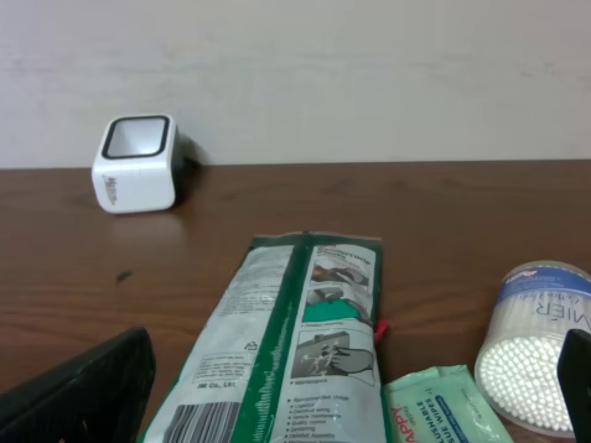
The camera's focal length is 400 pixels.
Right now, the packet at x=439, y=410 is 178mm from the gripper tips.
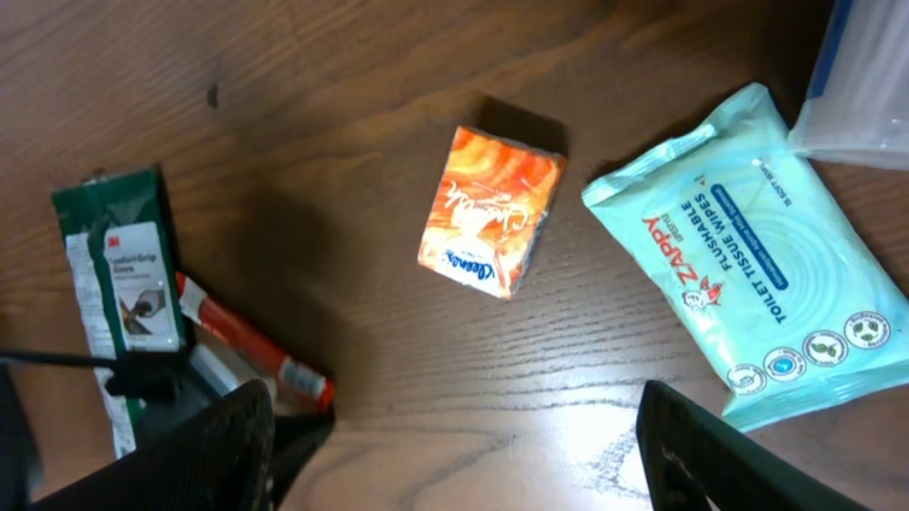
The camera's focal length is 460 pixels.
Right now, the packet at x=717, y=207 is 155mm from the gripper tips.
